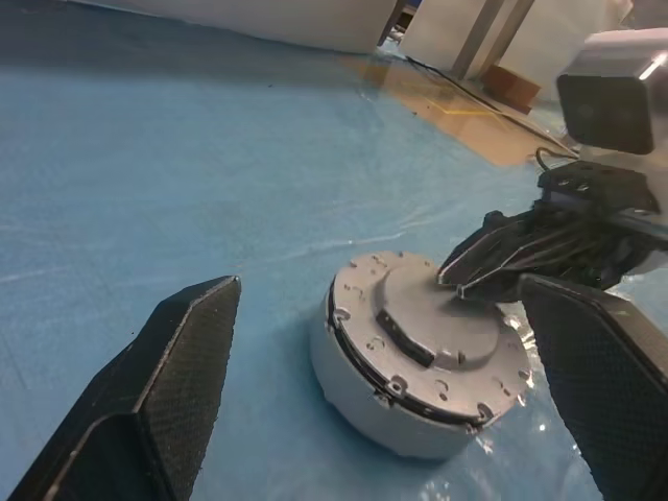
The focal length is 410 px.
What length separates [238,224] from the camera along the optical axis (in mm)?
252

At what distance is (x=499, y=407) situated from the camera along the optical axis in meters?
0.154

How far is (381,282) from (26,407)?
0.139 m

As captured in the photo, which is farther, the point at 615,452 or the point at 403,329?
the point at 403,329

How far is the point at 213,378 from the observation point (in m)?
0.084

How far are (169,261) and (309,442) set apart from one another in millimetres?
113

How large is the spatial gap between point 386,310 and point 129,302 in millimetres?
113

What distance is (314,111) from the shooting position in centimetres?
47.0

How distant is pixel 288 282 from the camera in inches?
8.91

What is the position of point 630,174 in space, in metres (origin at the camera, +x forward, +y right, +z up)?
(0.188, 0.137, 0.036)

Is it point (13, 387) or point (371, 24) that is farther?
point (371, 24)

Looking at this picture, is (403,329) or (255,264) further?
(255,264)

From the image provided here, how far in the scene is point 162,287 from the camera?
0.635 ft

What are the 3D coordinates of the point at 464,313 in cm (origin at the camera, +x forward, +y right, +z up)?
(18.1, 5.7, -2.7)

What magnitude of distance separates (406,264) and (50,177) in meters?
0.205

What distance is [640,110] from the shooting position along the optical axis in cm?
16.8

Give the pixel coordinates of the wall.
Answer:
[303, 21]

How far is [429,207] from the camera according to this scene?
0.366 m
